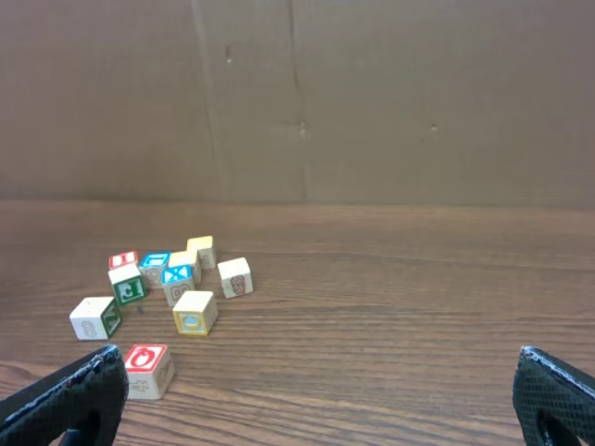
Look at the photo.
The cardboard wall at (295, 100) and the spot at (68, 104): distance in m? Approximately 0.405 m.
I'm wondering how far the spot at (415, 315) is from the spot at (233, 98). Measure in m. The distance is about 0.422 m.
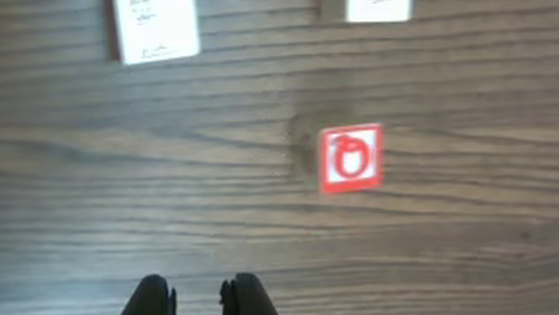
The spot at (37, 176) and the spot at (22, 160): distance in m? Approximately 0.010 m.
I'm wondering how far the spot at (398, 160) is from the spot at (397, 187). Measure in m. The distance is about 0.015 m.
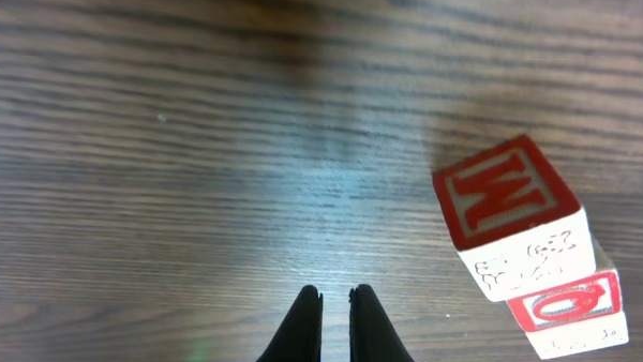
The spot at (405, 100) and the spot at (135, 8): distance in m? Approximately 0.067 m.
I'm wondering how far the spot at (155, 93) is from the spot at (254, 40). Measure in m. The distance is about 0.031 m.
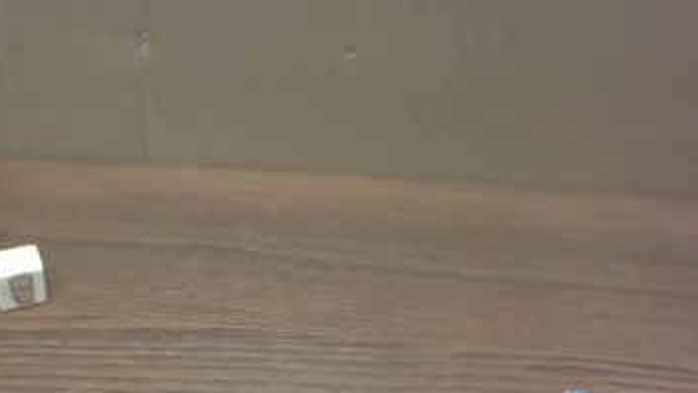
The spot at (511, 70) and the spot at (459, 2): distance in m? Approximately 0.078 m.
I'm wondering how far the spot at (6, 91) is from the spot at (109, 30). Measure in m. The distance is about 0.129 m.
